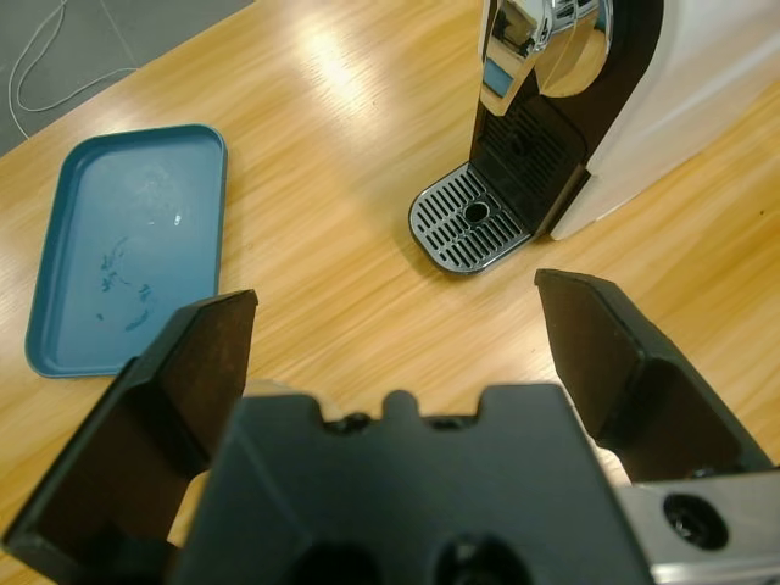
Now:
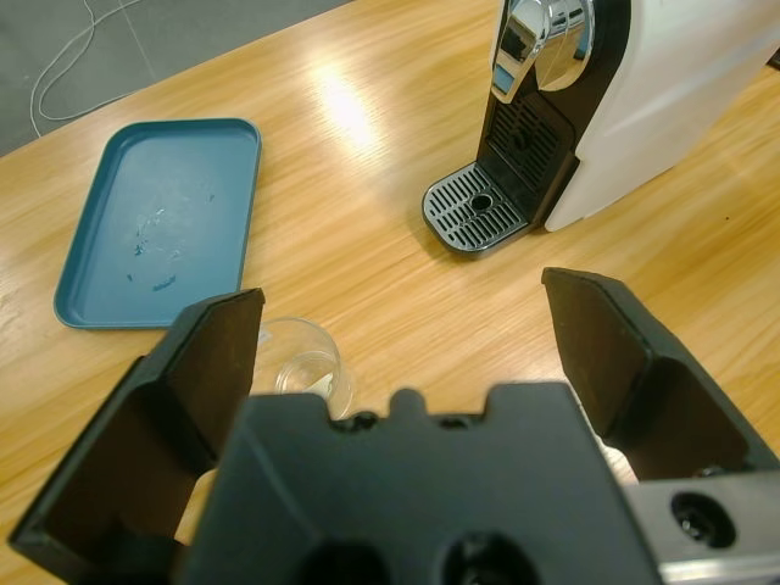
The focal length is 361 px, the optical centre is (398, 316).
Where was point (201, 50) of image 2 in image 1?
[177, 20]
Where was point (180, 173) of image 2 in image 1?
[143, 192]
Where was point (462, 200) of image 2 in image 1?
[454, 211]
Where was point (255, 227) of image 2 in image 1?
[228, 251]
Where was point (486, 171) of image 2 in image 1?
[481, 173]
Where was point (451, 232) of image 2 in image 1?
[443, 250]
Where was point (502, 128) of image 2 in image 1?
[497, 129]
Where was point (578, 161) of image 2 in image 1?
[589, 175]
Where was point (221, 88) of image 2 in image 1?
[179, 86]
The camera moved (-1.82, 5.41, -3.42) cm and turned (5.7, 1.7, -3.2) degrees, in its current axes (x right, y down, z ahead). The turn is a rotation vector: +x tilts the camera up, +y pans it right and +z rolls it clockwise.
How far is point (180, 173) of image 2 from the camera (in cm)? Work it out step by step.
In image 1: (143, 192)
Lens distortion: small
Corrected for the turn = (143, 192) rotated by (-5.7, -1.7, 3.2) degrees = (141, 215)
Disparity in y = 215 − 173 = 42 px
Pixels from centre = 215 − 316 = -101 px
Depth = (focal length × move down − pixels from centre × move ahead) ÷ disparity = (361 × 5.41 − (-101) × (-3.42)) ÷ 42 = (1953.01 − 345.42) ÷ 42 = 1607.59 ÷ 42 = 38.3 cm
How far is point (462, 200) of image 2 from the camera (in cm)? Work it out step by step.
In image 1: (454, 211)
Lens distortion: small
Corrected for the turn = (454, 211) rotated by (-5.7, -1.7, 3.2) degrees = (447, 252)
Disparity in y = 252 − 200 = 52 px
Pixels from centre = 252 − 316 = -64 px
Depth = (focal length × move down − pixels from centre × move ahead) ÷ disparity = (361 × 5.41 − (-64) × (-3.42)) ÷ 52 = (1953.01 − 218.88) ÷ 52 = 1734.13 ÷ 52 = 33.3 cm
